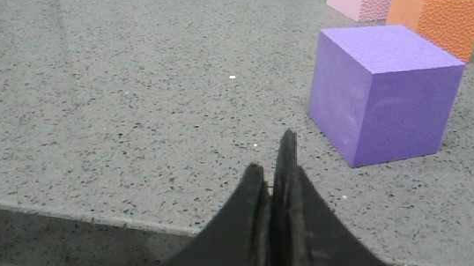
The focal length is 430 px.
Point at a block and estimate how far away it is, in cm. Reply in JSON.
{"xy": [385, 84], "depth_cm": 22.0}
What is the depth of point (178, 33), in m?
0.390
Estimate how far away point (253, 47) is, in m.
0.379
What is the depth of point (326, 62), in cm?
25.5
